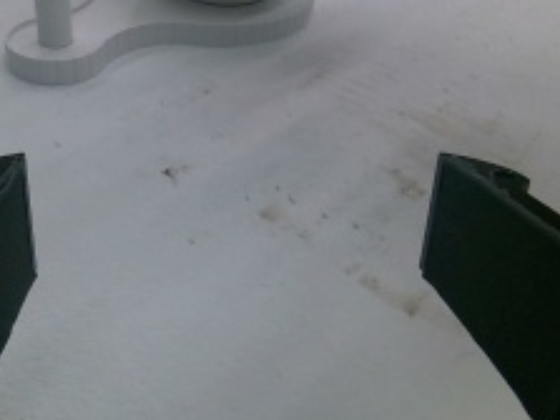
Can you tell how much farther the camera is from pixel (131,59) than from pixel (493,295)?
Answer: 0.225 m
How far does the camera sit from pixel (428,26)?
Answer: 0.428 m
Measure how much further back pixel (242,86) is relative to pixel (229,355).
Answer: 0.127 m
